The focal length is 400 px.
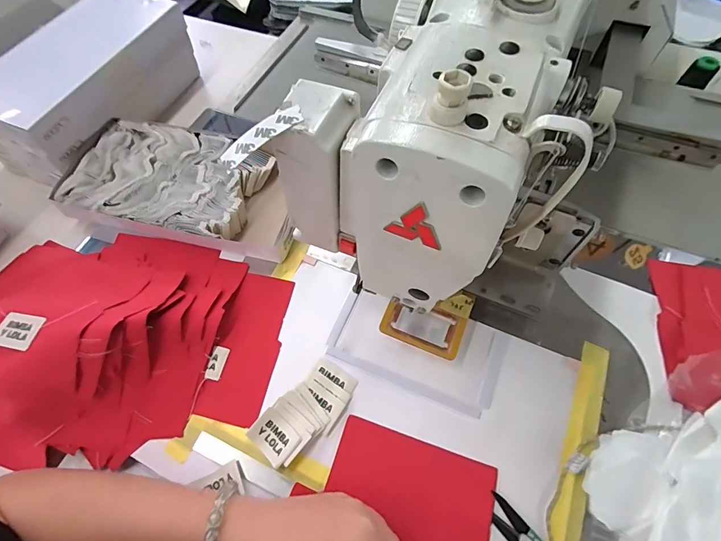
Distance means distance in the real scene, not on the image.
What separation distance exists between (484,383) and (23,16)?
125.4 centimetres

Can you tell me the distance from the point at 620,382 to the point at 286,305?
1.141ft

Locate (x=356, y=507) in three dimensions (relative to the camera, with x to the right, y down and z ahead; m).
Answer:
(-0.004, 0.179, 0.304)

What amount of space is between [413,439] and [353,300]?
15.4 centimetres

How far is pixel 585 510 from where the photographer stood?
0.365m

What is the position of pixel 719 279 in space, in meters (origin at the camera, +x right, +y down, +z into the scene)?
(0.395, 0.010, 0.490)

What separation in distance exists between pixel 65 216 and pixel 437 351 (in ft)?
1.689

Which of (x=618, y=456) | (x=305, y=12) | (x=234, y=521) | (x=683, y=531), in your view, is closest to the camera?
(x=234, y=521)

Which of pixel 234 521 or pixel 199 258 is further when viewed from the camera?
pixel 199 258

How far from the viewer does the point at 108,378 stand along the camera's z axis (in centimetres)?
36.3

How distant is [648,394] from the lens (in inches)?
16.40

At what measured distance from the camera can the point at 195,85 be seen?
2.237 feet

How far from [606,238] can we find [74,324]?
58.2 cm

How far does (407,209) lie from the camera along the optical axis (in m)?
0.253

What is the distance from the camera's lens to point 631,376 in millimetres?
425

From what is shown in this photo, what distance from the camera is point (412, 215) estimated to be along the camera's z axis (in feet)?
0.837

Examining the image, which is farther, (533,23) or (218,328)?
(218,328)

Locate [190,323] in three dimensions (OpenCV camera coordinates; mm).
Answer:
(-180, 56, 409)

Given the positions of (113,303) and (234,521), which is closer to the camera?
(234,521)

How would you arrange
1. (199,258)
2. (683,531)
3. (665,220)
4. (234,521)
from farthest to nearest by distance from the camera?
(665,220) → (199,258) → (683,531) → (234,521)

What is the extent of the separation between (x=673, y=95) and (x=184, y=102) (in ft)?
2.524

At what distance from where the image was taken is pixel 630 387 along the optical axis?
1.377 ft

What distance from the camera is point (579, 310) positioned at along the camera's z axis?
0.462 meters
